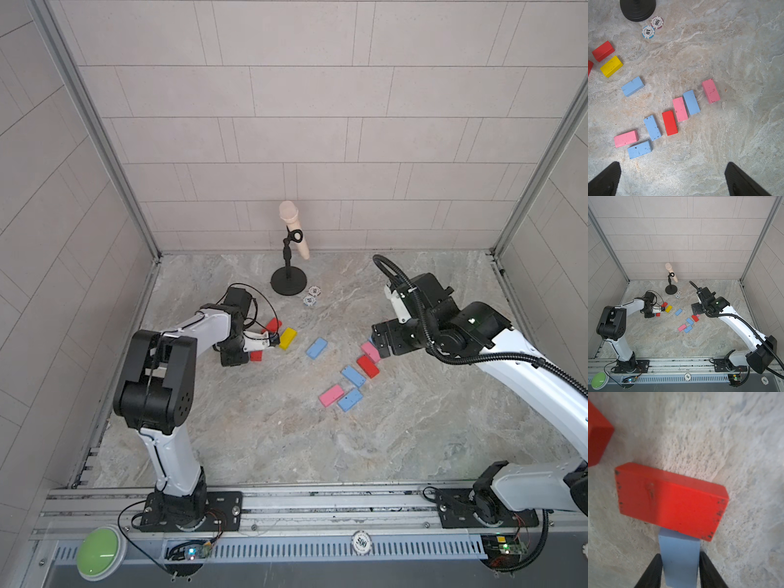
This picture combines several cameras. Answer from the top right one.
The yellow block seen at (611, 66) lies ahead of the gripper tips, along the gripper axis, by 27.5 cm.
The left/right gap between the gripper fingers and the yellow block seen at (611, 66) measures 18.2 cm to the left.
